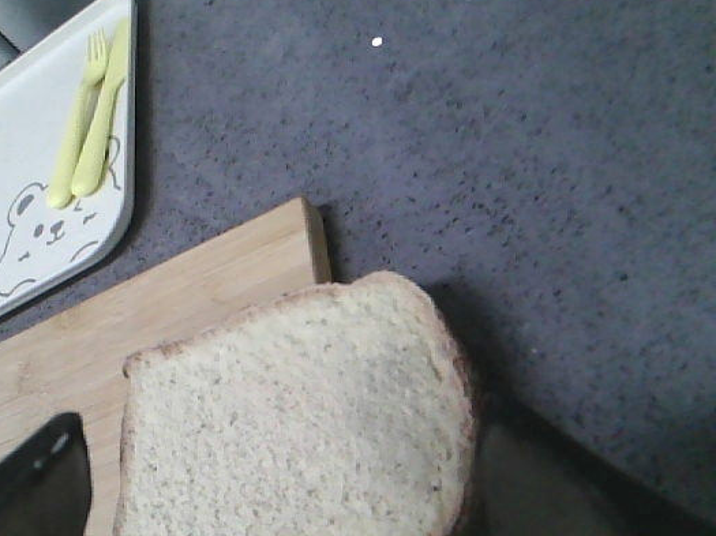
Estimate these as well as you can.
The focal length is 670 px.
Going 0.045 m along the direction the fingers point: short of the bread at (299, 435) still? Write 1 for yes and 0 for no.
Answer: 1
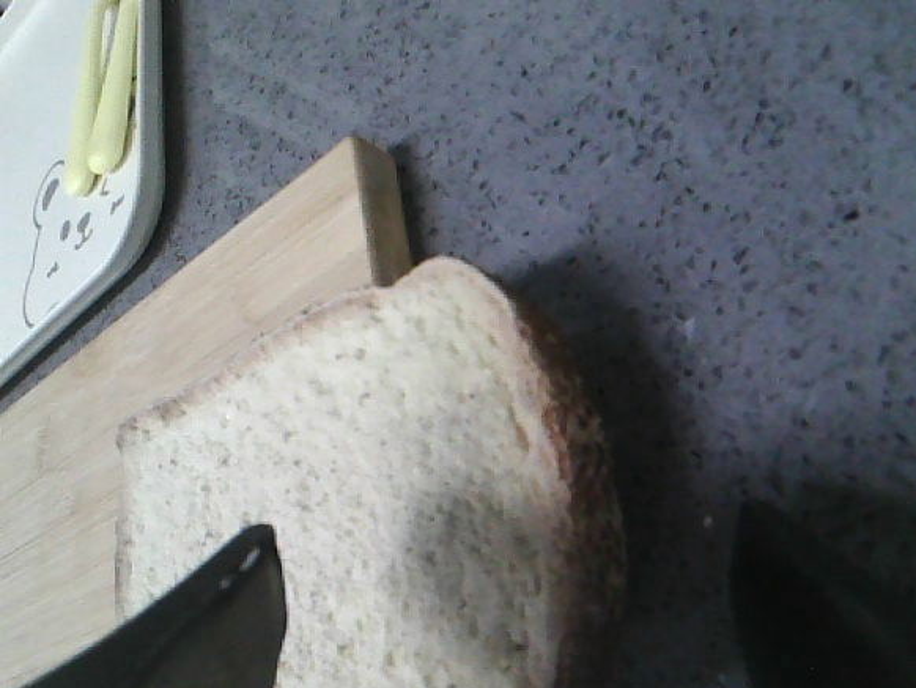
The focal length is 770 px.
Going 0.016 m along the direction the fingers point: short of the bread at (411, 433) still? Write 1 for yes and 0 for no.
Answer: 1
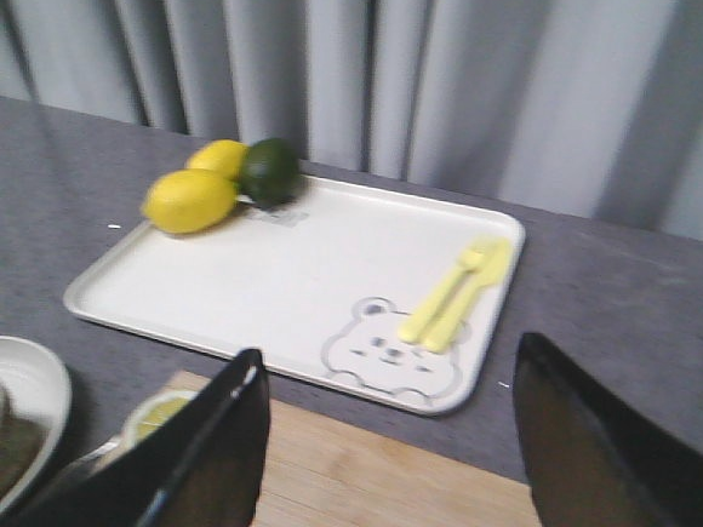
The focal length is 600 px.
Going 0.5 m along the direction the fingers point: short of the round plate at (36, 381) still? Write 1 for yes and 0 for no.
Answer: 0
